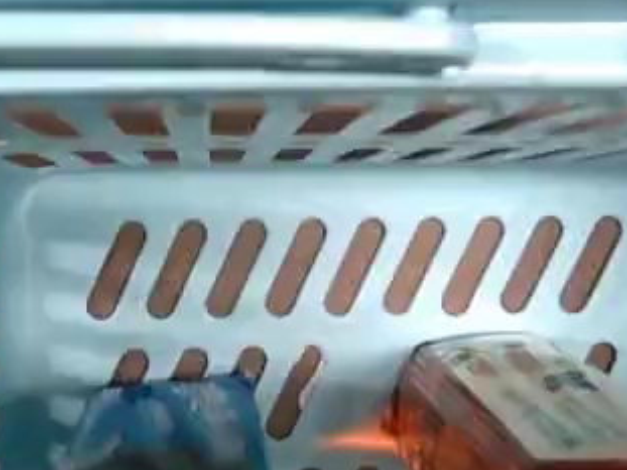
- distance camera to the spot at column 369, row 398: 0.296 meters.
- estimated depth of the spot at column 595, row 67: 0.125 meters.
- the spot at column 25, row 31 depth value: 0.102 meters.
- far object the spot at column 386, row 109 vs the spot at column 152, row 285: The spot at column 152, row 285.
- the spot at column 222, row 134 camera distance: 0.178 meters.
- the spot at column 581, row 45 camera depth: 0.122 meters.
- Euclidean the spot at column 581, row 45–the spot at column 369, row 398: 0.196 meters.
